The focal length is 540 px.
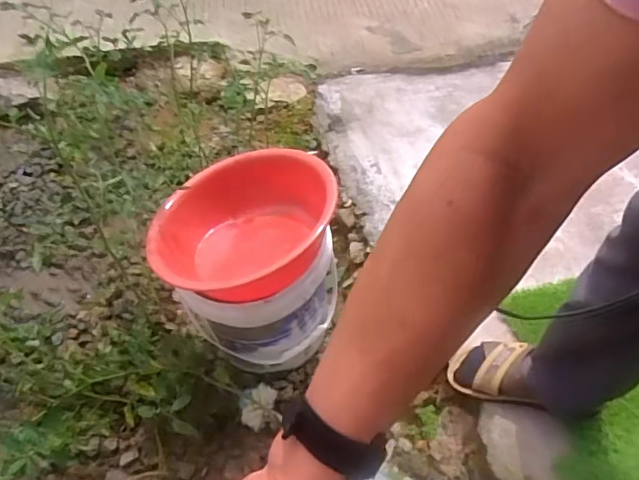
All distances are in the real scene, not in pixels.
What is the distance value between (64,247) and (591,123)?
1.290 metres

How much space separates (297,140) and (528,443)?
95.5 centimetres

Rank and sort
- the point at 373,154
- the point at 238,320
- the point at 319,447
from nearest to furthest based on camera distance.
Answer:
1. the point at 319,447
2. the point at 238,320
3. the point at 373,154

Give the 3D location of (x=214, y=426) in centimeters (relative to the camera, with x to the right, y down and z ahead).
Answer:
(-20.1, 35.7, 102.9)

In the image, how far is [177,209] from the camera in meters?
0.942

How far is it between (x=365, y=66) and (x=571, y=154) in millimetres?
1541

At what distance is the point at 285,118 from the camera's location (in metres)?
1.574

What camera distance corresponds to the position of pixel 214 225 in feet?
3.314

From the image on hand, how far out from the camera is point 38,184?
1434 mm

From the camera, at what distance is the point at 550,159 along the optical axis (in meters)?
0.256

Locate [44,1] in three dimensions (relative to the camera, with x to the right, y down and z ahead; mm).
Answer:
(-839, -725, 1640)

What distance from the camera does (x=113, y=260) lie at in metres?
1.282

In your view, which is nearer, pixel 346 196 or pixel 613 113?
pixel 613 113

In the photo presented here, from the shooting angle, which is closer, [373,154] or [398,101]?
[373,154]

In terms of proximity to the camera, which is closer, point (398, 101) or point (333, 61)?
point (398, 101)

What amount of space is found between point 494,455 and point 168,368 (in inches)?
24.30

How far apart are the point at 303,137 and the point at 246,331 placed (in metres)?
0.728

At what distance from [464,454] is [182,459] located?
0.521m

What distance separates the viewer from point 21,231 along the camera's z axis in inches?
52.00

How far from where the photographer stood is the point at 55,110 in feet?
5.045

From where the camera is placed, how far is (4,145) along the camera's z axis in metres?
1.529

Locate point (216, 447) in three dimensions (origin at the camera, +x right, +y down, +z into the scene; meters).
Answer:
(-0.196, 0.395, 1.025)

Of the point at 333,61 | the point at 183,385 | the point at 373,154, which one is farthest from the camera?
the point at 333,61
